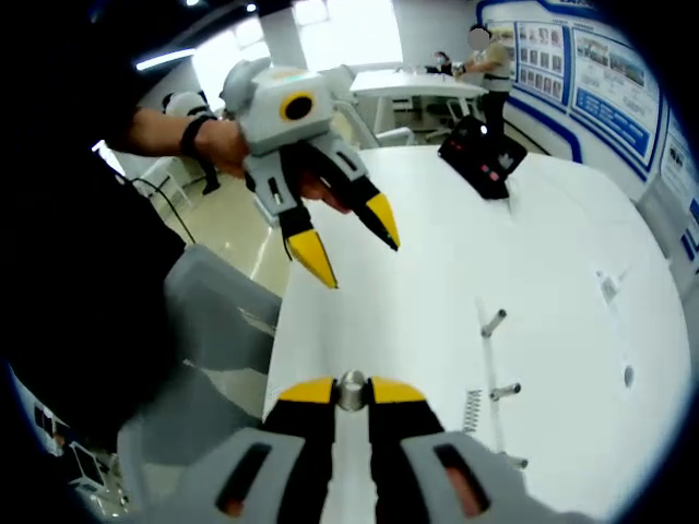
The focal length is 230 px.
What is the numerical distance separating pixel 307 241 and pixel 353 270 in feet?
0.636

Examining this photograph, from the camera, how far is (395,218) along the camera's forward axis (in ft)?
1.325

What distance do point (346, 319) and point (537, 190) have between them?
536 mm

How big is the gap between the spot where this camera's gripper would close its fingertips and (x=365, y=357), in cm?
15.0

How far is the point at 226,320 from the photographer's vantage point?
28.2 centimetres

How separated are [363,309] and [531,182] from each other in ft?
1.730

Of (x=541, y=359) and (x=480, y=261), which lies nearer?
(x=541, y=359)

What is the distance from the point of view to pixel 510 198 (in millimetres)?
395

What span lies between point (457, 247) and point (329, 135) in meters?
0.263

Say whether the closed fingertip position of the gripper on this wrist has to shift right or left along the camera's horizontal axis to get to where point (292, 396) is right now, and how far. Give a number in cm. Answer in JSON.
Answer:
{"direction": "left", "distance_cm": 2.9}

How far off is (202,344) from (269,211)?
0.216 metres

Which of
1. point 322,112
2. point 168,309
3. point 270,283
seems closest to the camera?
point 322,112

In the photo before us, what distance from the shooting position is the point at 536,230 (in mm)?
332

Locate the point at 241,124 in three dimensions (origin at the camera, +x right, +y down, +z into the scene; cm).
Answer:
(-8.5, -11.1, 13.4)

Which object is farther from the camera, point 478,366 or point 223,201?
point 223,201

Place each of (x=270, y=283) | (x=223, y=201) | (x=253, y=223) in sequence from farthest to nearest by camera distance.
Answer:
(x=223, y=201) > (x=253, y=223) > (x=270, y=283)

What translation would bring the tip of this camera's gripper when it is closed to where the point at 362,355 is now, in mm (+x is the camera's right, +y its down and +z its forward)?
(7, 43, 145)

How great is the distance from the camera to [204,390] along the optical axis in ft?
0.753

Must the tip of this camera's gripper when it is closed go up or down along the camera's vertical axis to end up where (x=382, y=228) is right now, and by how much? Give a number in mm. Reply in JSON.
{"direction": "up", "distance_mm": 96}

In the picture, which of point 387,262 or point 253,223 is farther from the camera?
point 253,223

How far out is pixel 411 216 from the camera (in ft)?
1.316

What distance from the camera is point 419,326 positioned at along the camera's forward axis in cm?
28.0

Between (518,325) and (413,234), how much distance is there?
0.224 meters

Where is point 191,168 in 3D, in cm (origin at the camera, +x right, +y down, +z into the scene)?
(-236.7, -149.2, 249.5)

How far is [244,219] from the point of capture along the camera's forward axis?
1868 mm

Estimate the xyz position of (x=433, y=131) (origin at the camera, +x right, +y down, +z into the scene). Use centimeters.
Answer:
(88.0, -153.8, 209.0)

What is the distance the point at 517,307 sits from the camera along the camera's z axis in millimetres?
264
